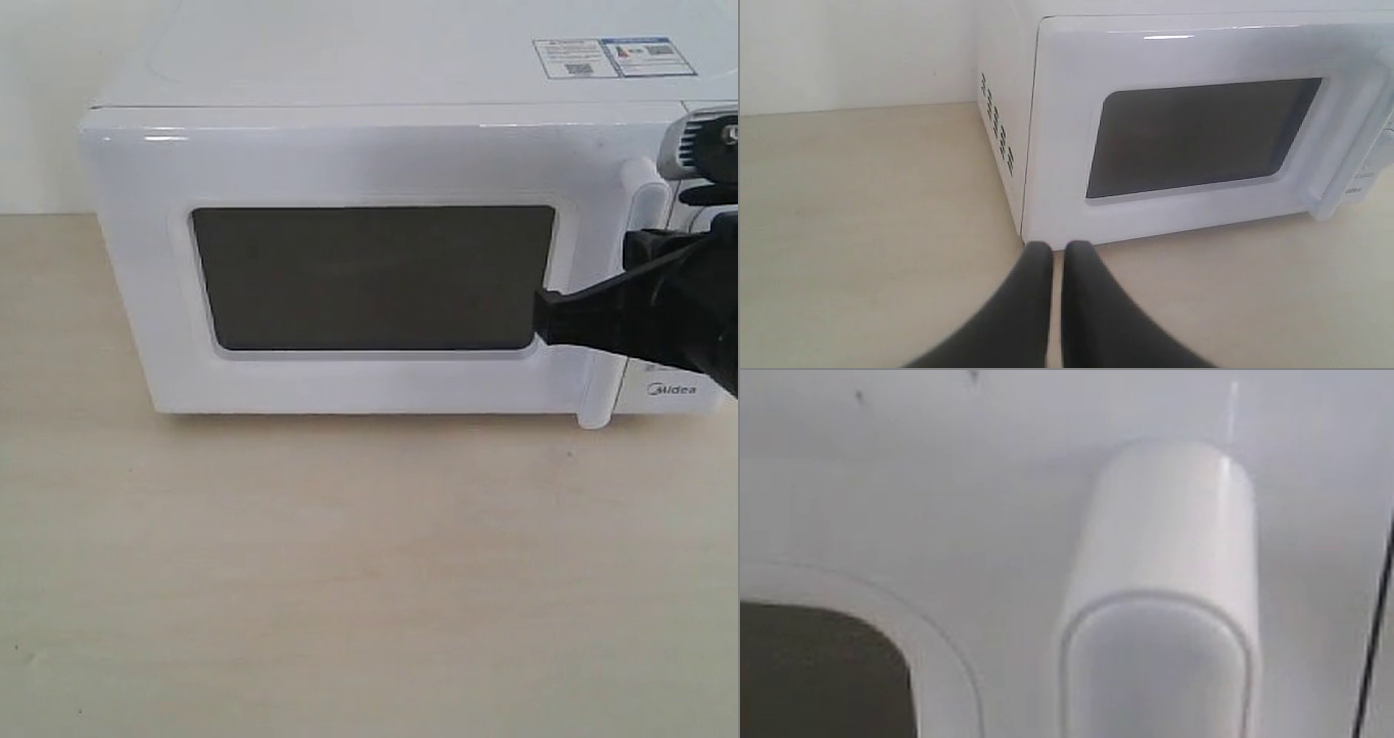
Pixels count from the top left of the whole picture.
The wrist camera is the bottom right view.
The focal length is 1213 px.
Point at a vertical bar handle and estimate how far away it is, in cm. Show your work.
Position in the image: (1161, 674)
Opposite edges: (1058, 698), (1251, 712)
Span in the image = sqrt((1251 - 1058)^2 + (712 - 698)^2) = 194 px
Real span: about 2.1 cm
Depth = focal length * real span / span in the image = 1213 * 2.1 / 194 = 13.1 cm
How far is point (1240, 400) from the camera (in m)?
0.139
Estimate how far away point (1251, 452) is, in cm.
14.2
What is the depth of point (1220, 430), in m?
0.142
